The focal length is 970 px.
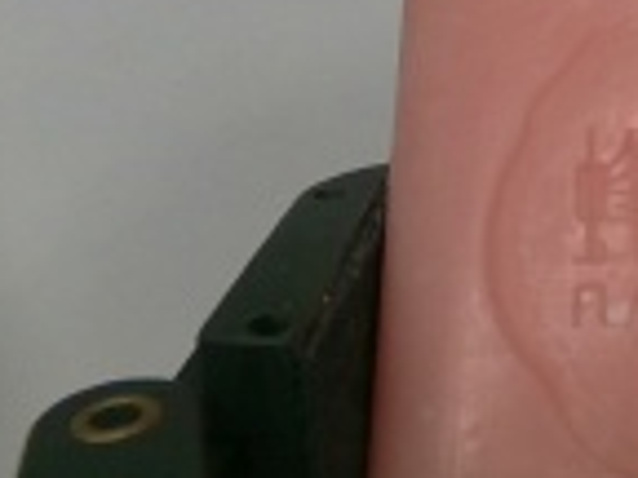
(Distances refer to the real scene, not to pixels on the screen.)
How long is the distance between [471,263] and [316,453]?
19 millimetres

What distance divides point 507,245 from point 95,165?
0.448ft

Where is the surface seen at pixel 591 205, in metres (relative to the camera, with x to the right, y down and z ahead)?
(0.022, -0.003, 0.077)

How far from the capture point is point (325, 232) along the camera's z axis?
8.6 centimetres

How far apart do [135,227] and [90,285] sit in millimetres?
13

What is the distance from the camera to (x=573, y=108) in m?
0.080

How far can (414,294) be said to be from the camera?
0.081 m

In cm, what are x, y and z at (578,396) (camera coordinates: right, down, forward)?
(2.0, 1.2, 7.4)

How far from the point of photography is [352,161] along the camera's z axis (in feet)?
0.628

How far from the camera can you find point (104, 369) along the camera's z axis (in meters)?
0.185

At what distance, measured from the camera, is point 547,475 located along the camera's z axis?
0.240 feet

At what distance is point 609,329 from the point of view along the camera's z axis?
2.94 inches

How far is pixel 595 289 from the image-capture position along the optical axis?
76 millimetres

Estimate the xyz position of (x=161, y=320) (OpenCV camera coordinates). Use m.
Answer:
(-0.027, 0.014, 0.186)

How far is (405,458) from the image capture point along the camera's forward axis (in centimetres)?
7.8
